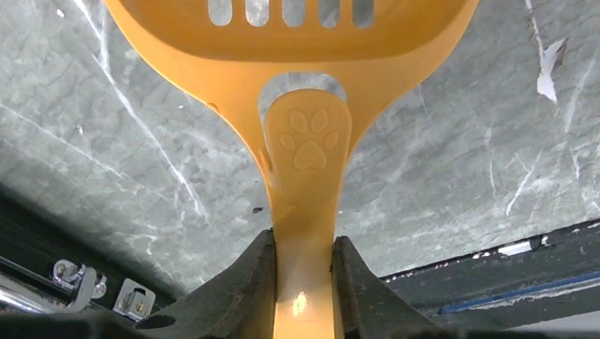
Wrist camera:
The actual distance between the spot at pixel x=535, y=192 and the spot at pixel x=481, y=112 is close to 72 millimetres.
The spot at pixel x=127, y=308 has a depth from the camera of 293 millimetres.
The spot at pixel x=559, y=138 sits 205 millimetres from the camera.
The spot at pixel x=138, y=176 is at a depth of 246 millimetres.
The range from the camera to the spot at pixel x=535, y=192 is 234 millimetres.
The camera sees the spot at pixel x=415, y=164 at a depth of 224 millimetres.
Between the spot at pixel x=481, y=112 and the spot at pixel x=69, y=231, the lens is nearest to the spot at pixel x=481, y=112.
